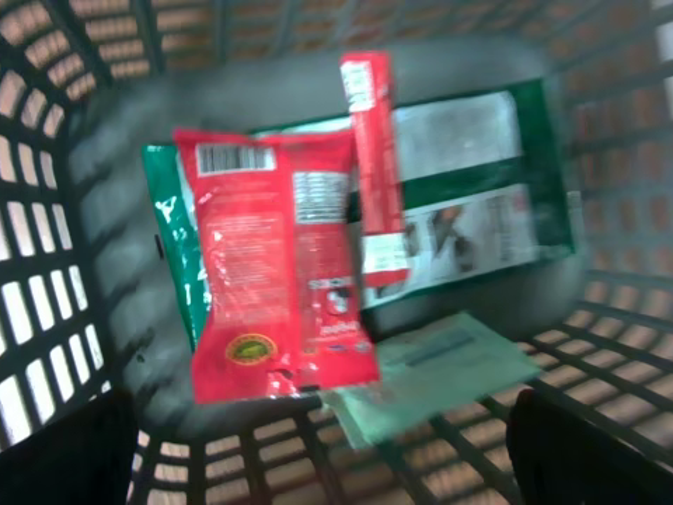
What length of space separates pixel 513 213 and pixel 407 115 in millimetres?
108

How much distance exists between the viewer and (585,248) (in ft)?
1.198

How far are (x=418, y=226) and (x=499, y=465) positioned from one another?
0.507 feet

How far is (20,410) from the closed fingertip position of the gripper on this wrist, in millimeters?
144

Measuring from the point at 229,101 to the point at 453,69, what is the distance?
0.161 metres

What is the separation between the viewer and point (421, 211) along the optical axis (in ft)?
1.043

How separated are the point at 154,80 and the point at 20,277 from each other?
14.3 centimetres

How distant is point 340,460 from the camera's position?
0.813 ft

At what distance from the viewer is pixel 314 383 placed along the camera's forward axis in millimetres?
277

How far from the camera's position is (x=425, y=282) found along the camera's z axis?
0.329 meters

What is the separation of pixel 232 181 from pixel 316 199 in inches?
1.95

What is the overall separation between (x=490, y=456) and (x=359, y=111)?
21.8 centimetres

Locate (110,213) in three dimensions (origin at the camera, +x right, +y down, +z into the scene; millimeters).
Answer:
(-140, -24, 275)

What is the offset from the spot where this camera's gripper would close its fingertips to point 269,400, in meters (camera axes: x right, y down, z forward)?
(-0.039, 0.064, 0.204)

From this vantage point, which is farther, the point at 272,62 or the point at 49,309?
the point at 272,62

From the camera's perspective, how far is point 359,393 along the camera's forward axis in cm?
27.2

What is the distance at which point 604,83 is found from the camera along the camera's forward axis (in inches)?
12.56

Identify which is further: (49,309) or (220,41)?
(220,41)

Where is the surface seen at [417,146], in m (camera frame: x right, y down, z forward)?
(0.056, -0.073, 0.318)

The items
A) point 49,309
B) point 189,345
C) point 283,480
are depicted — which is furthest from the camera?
point 189,345

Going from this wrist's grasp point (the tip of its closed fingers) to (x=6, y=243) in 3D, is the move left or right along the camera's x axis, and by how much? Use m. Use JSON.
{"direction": "left", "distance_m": 0.136}

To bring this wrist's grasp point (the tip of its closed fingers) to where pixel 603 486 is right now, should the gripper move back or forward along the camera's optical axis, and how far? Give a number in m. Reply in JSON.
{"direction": "back", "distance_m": 0.029}

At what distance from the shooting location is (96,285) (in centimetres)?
27.1

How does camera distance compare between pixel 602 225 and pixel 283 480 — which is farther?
pixel 602 225

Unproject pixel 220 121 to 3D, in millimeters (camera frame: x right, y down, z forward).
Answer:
(-75, -85, 291)

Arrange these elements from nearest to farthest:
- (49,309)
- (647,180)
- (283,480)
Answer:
(49,309) < (283,480) < (647,180)

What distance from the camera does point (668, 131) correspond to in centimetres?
29.2
